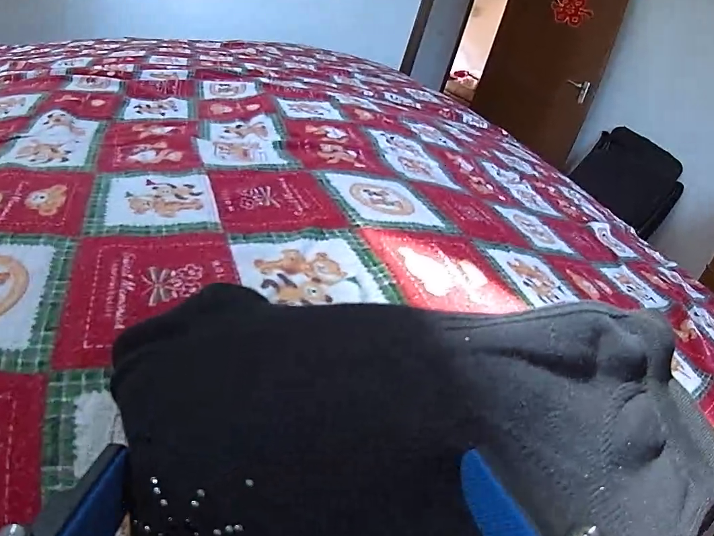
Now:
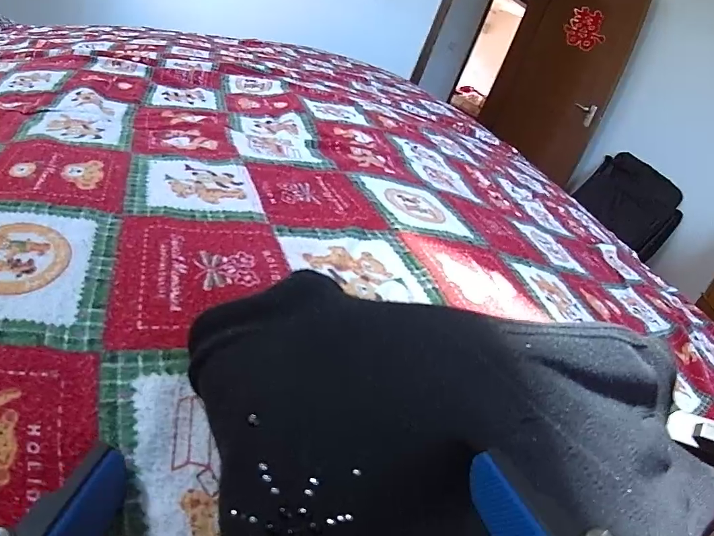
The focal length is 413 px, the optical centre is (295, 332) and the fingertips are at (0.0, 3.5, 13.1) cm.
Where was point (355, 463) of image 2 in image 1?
[252, 474]
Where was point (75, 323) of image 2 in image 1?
[28, 347]
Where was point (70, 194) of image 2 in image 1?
[32, 221]
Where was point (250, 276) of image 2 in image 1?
[195, 288]
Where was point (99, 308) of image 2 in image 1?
[50, 330]
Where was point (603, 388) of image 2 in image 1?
[575, 374]
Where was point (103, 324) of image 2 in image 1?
[53, 345]
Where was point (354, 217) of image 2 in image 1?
[313, 217]
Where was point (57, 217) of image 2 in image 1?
[18, 245]
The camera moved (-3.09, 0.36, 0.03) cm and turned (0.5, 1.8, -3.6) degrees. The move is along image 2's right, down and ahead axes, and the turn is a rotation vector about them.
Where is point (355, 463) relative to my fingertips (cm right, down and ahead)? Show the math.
In image 1: (252, 474)
Lens distortion: small
Corrected for the turn = (252, 474) rotated by (-0.5, -1.8, 3.6) degrees = (230, 475)
Parallax in x = 230 - 355 = -125 px
Pixels from centre = 230 - 295 = -65 px
Depth = (focal length * move right - pixels from centre * move ahead) / parallax = (413 * (-3.09) - (-65) * 0.03) / (-125) = (-1276.17 - (-1.95)) / (-125) = -1274.22 / (-125) = 10.2 cm
Right of the camera: about 1.5 cm
Down from the camera: about 3.4 cm
From the fingertips = (right, down, depth) - fingertips = (1.5, 3.4, 10.2) - (0.0, 3.5, 13.1) = (1.5, -0.1, -2.9) cm
If I closed now, would that point be between the fingertips? maybe
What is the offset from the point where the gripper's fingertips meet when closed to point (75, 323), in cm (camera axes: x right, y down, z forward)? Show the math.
In image 1: (28, 347)
Lens distortion: too large to triangulate
Estimated depth: about 13.7 cm
Right of the camera: about -8.1 cm
Down from the camera: about -0.3 cm
From the fingertips = (right, down, depth) - fingertips = (-8.1, -0.3, 13.7) - (0.0, 3.5, 13.1) = (-8.1, -3.8, 0.6) cm
If I closed now, would that point be between the fingertips? no
